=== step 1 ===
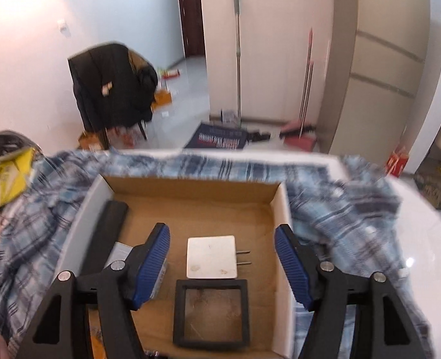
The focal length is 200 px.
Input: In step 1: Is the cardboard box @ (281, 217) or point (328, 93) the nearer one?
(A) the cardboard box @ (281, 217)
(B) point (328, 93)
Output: (A) the cardboard box @ (281, 217)
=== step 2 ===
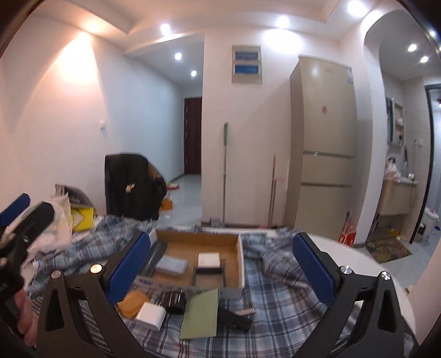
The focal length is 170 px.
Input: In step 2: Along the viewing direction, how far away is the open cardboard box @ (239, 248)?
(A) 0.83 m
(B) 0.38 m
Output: (B) 0.38 m
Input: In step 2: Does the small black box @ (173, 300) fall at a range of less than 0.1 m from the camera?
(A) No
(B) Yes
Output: (A) No
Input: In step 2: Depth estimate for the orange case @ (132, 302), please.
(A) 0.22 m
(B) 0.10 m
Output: (A) 0.22 m
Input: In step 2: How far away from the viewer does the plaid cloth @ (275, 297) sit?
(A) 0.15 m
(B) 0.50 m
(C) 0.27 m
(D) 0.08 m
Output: (C) 0.27 m
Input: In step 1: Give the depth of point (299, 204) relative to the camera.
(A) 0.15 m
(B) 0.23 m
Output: (B) 0.23 m
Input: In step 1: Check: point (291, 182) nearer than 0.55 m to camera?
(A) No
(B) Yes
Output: (B) Yes
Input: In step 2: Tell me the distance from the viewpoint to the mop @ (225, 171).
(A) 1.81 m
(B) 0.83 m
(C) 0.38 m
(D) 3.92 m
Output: (A) 1.81 m
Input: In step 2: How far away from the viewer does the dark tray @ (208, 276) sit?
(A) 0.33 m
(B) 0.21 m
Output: (A) 0.33 m
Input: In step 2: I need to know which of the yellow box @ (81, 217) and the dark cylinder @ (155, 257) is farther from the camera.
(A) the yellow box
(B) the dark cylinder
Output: (A) the yellow box
